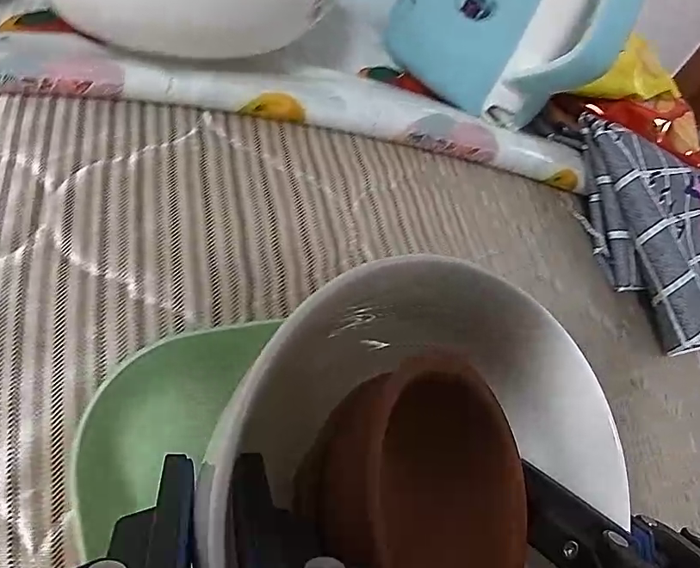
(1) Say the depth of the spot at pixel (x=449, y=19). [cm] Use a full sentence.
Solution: The depth of the spot at pixel (x=449, y=19) is 35 cm.
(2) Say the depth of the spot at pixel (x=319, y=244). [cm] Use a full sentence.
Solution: The depth of the spot at pixel (x=319, y=244) is 26 cm.
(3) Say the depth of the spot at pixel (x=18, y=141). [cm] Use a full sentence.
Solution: The depth of the spot at pixel (x=18, y=141) is 21 cm.
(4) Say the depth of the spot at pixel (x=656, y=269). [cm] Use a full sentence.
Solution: The depth of the spot at pixel (x=656, y=269) is 36 cm.
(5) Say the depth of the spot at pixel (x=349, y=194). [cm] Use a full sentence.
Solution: The depth of the spot at pixel (x=349, y=194) is 29 cm.
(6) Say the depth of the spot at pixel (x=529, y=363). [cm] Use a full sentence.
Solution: The depth of the spot at pixel (x=529, y=363) is 15 cm.
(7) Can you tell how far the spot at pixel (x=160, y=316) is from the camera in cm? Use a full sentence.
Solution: Seen from the camera, the spot at pixel (x=160, y=316) lies at a depth of 20 cm.
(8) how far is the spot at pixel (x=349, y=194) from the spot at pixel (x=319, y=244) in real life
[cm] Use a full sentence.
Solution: The spot at pixel (x=319, y=244) and the spot at pixel (x=349, y=194) are 5 cm apart.
